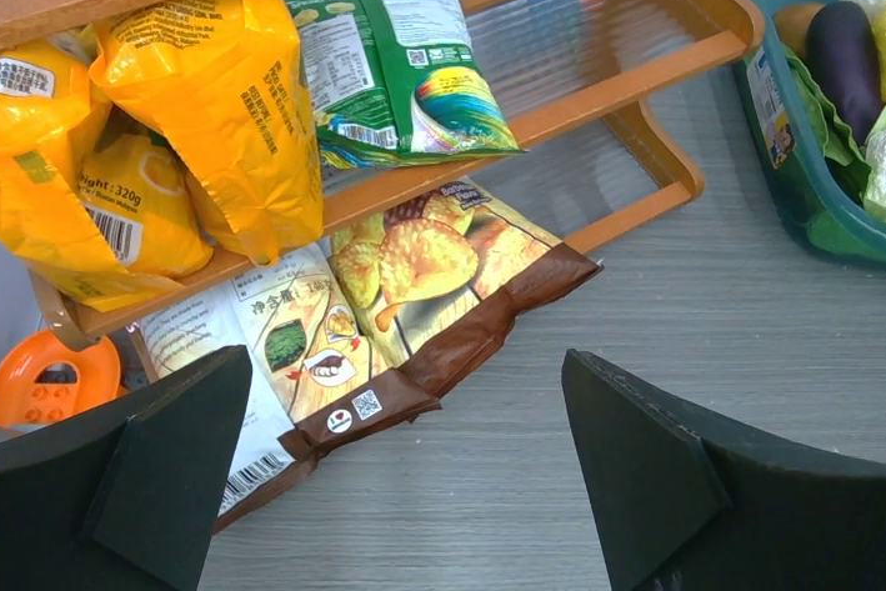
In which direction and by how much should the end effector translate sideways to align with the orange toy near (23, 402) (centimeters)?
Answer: left 27.9 centimeters
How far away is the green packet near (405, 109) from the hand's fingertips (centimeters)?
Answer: about 20.6 centimeters
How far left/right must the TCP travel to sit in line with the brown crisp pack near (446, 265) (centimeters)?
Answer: right 2.6 centimeters
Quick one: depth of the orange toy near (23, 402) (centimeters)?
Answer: about 38.6 centimeters
